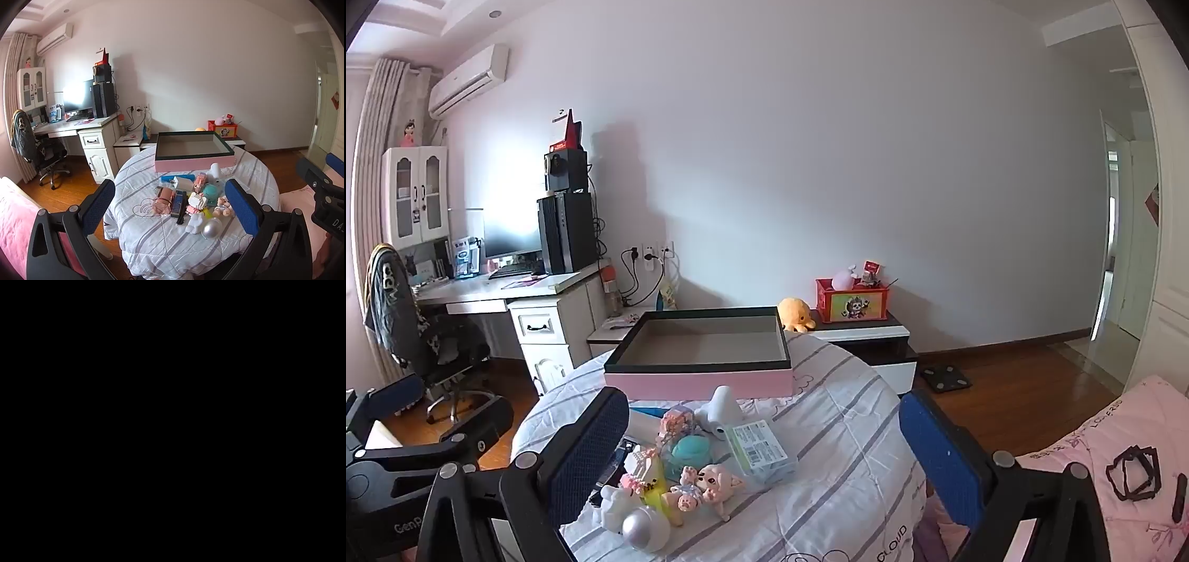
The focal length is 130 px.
(1) Compare the depth of the spot at <173, 254> and the empty pink-sided box @ <194, 150>; which is closer to the camera?
Solution: the spot at <173, 254>
(2) Looking at this photo, what's the depth of the dark blue box @ <178, 204>?
Solution: 29.4 cm
(3) Could you estimate how far the pearl ball @ <212, 230> is from the camera?
Solution: 20.0 cm
(4) Depth to the pink cylinder @ <164, 197>, please.
Solution: 28.8 cm
(5) Work out whether the white charger @ <182, 183> or the striped white cloth @ <163, 243> is the more distant one.
Solution: the white charger
(6) What is the depth value of the spot at <88, 190>?
Solution: 125.4 cm
(7) From the camera's point of view, which is nearer: the spot at <141, 226> or the spot at <99, 124>?
Solution: the spot at <141, 226>
